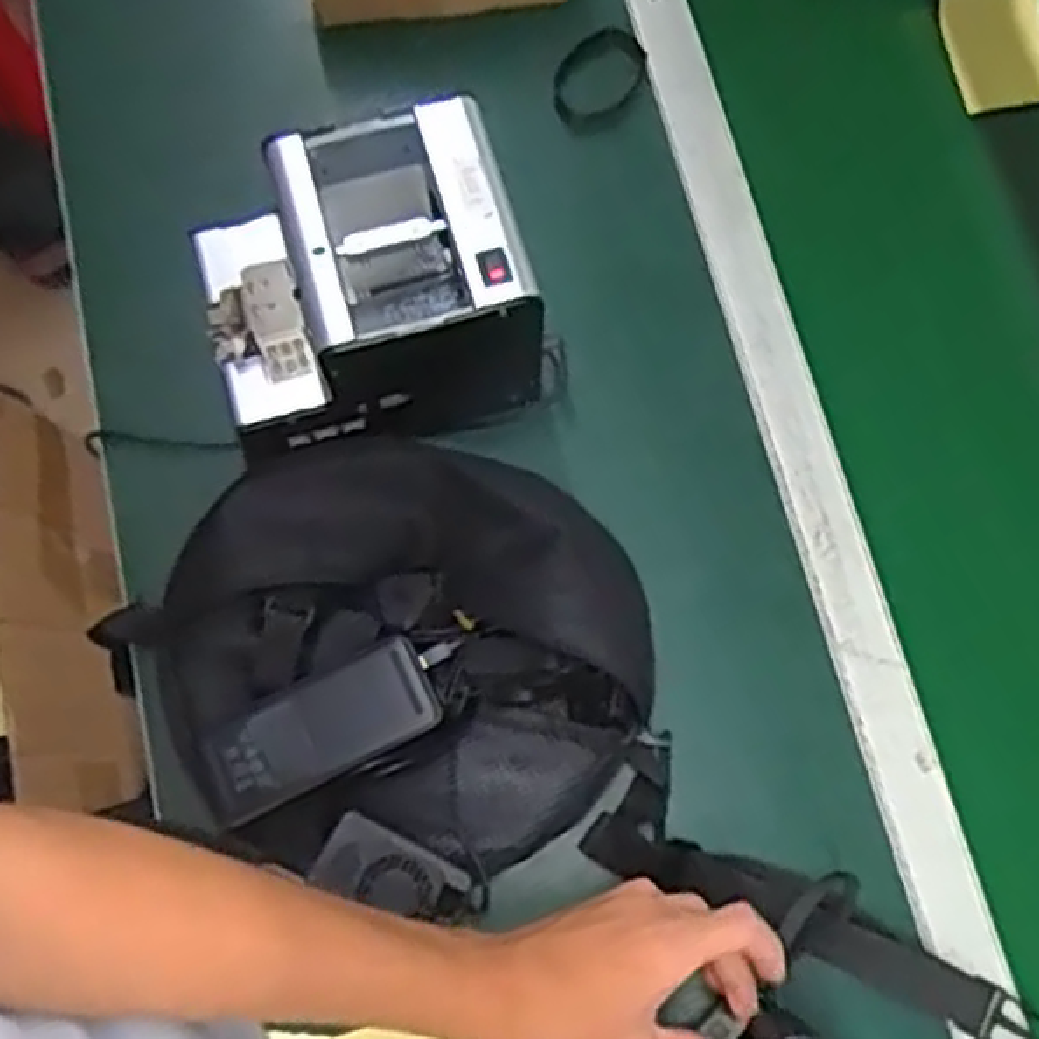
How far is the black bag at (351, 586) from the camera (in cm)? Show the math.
Edge pixels: (92, 634), (654, 637)
Physical size ≈ 31.8 cm
Size in pixels = √((654 − 92)² + (637 − 634)²) = 562 px
Focal length ≈ 1170 px
Distance = focal length × physical size ÷ size in pixels = 1170 × 31.8 ÷ 562 = 66.2 cm
